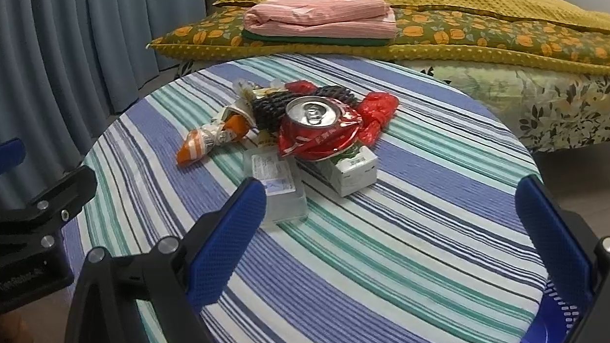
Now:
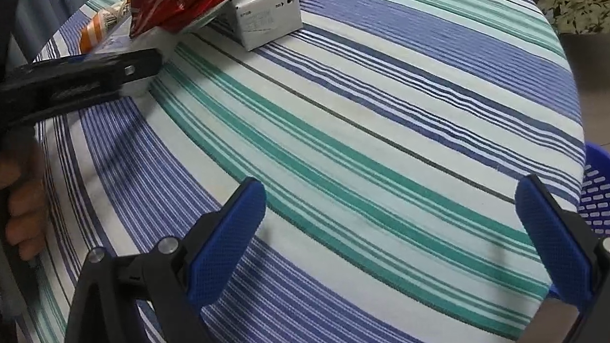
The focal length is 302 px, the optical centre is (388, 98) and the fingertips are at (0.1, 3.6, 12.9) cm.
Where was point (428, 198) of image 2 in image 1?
[461, 289]
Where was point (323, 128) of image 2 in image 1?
[402, 252]
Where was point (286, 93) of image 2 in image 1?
[375, 230]
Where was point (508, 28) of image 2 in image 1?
[510, 180]
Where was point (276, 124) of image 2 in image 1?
[373, 249]
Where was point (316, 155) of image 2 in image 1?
[400, 268]
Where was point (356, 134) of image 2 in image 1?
[421, 256]
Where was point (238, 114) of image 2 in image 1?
[347, 242]
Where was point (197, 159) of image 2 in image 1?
[323, 268]
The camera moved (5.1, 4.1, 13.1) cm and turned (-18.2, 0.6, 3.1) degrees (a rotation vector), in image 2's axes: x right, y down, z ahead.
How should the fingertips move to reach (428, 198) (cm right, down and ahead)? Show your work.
Same point in image 1: (461, 289)
Lens distortion: too large to triangulate
Estimated depth ≈ 13.5 cm
Right of the camera ≈ 1.9 cm
Down from the camera ≈ 4.7 cm
Offset = (right, down, depth) - fingertips = (1.9, 4.7, 13.5) - (0.1, 3.6, 12.9) = (1.8, 1.1, 0.6) cm
Would closing now pinch that exact spot? maybe
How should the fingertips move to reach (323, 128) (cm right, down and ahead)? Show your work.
Same point in image 1: (402, 252)
Lens distortion: significant, but it mostly cancels in the depth
Corrected for the turn = (402, 252) rotated by (18.2, -0.6, -3.1) degrees = (403, 144)
Shift in x = 403 - 323 = 80 px
Pixels from centre = 403 - 388 = 15 px
Depth = (focal length * move right - pixels from centre * move ahead) / shift = (302 * 5.1 - 15 * 13.1) / 80 = (1540.2 - 196.5) / 80 = 1343.7 / 80 = 16.8 cm
Right of the camera = (x - centre x) * depth / focal length = (323 - 388) * 16.8 / 302 = -3.6 cm
Down from the camera = (y - centre y) * depth / focal length = (128 - 98) * 16.8 / 302 = 1.7 cm
Offset = (right, down, depth) - fingertips = (-3.6, 1.7, 16.8) - (0.1, 3.6, 12.9) = (-3.7, -1.9, 3.9) cm
Would closing now pinch that exact spot? no
